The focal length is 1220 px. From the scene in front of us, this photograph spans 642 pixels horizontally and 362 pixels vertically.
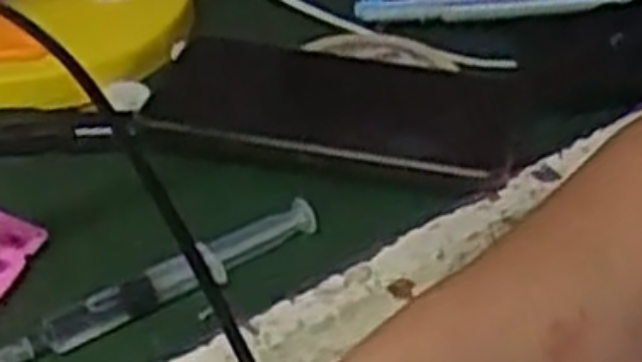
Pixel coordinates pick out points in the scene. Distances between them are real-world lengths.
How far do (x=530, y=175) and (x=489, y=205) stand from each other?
0.03 m

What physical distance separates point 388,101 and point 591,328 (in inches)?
10.46

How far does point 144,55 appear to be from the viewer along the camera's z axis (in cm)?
63.2

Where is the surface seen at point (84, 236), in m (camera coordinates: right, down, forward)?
(-0.100, 0.023, 0.524)

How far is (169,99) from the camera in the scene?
582 mm

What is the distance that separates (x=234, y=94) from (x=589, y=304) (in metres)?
0.28

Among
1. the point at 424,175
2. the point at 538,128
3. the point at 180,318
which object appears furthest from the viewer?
the point at 538,128

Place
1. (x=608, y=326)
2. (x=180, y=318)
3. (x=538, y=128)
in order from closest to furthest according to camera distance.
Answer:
(x=608, y=326)
(x=180, y=318)
(x=538, y=128)

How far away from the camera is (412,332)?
1.051 ft

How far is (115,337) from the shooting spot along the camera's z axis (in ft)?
1.55

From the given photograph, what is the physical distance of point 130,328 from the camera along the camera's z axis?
47.6 centimetres

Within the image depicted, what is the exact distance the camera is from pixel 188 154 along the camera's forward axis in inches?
21.91

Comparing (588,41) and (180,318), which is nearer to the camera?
(180,318)

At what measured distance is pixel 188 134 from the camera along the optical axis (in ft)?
1.82

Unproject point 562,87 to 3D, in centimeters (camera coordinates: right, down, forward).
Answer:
(12.1, -4.6, 60.1)

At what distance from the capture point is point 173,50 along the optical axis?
62.5 cm

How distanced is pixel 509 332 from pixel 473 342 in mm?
14

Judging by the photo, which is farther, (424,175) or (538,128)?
(538,128)

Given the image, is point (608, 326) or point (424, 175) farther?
point (424, 175)

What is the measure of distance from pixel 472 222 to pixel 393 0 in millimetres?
184

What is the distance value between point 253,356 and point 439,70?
21.2 cm

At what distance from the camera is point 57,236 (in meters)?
0.52

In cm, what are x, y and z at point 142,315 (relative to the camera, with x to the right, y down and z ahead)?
(-6.9, 5.2, 47.9)
